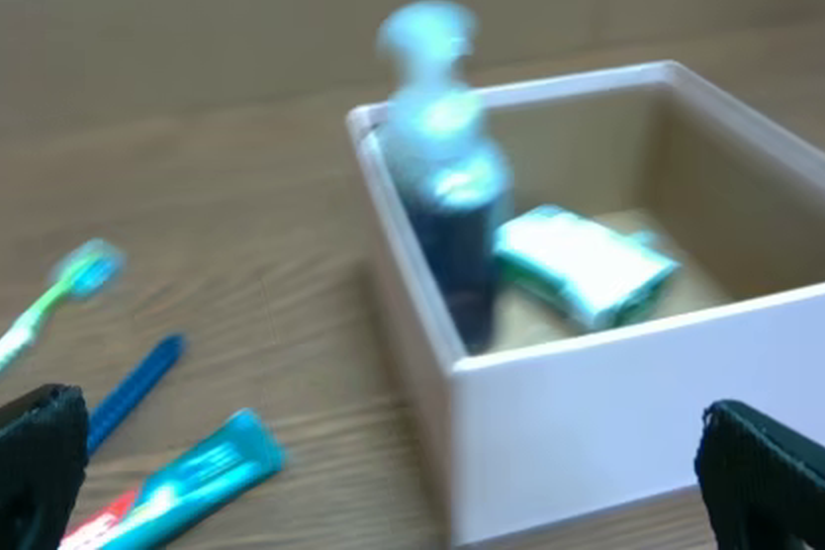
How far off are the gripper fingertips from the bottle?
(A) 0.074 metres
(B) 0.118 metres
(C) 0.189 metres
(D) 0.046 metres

C

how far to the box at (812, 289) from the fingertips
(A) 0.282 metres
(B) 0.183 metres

B

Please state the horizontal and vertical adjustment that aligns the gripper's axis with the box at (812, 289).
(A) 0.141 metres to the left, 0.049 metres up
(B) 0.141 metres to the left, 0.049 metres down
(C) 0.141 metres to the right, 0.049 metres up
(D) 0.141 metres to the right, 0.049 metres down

D

